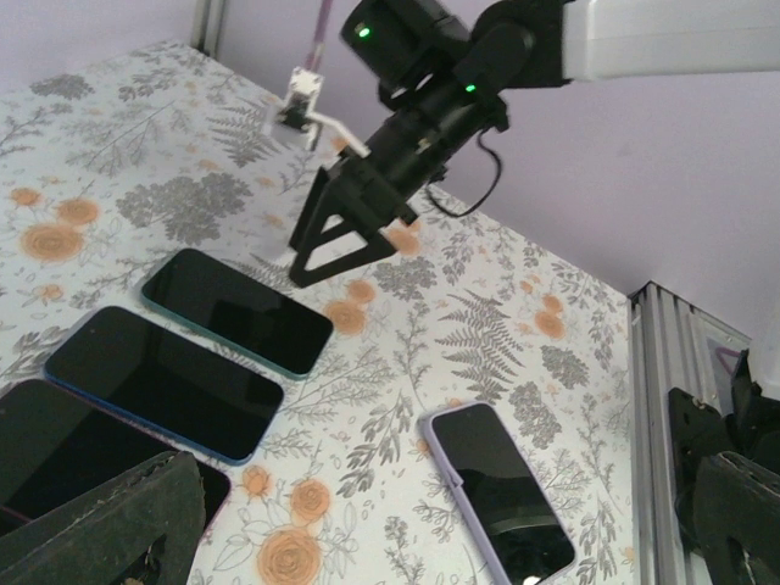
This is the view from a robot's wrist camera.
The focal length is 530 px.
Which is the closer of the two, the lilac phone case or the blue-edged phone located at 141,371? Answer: the blue-edged phone
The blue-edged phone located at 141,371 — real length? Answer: ~5.7 inches
